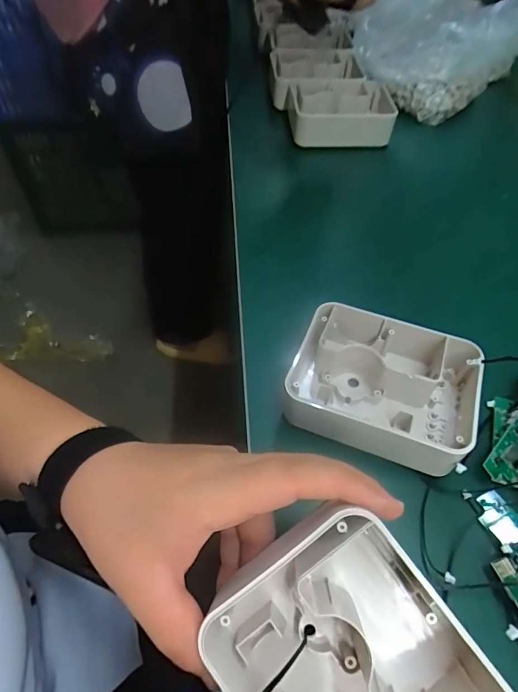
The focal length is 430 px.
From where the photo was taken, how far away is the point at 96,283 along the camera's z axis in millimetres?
1315

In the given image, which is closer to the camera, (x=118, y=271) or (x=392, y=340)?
(x=392, y=340)

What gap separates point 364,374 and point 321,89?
0.392 meters

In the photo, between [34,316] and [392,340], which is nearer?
[392,340]

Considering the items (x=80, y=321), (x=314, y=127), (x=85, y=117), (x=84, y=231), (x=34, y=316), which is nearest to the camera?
(x=314, y=127)

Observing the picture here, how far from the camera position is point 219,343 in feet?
3.804

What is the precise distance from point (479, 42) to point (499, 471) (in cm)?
53.8

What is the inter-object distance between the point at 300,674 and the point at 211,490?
9.9 centimetres

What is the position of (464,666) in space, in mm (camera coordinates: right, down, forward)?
(101, 156, 210)

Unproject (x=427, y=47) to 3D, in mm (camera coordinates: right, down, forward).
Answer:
(216, -382, 550)

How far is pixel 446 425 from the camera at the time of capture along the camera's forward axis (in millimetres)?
315

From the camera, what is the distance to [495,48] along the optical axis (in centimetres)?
55.1

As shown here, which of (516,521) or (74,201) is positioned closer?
(516,521)

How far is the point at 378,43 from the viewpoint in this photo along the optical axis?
0.619m

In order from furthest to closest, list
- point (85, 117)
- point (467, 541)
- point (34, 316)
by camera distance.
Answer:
point (34, 316)
point (85, 117)
point (467, 541)

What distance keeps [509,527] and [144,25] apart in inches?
26.63

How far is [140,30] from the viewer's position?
1.845 ft

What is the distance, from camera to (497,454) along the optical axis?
0.968 feet

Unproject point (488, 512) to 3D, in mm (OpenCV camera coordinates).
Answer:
(152, 110, 284)

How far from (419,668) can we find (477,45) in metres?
0.655

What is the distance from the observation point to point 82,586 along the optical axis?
0.345 metres

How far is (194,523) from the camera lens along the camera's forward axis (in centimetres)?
19.9

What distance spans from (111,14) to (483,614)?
27.13 inches
